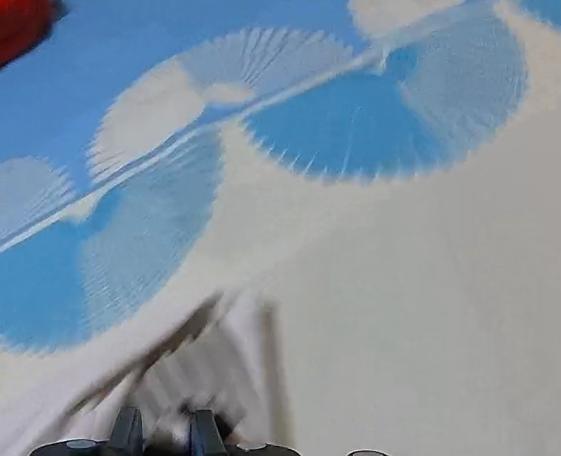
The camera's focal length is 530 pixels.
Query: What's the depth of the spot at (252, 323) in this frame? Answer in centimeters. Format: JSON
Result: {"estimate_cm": 33.1}
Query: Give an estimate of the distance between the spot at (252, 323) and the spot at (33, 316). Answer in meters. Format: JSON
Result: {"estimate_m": 0.204}
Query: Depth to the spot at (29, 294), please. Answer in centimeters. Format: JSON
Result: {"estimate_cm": 42.5}
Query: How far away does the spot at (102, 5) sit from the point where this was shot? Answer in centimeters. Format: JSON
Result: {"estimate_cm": 75.1}
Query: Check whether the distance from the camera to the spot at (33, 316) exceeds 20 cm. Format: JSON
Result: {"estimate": true}
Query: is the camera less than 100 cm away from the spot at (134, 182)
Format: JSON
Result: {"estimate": true}
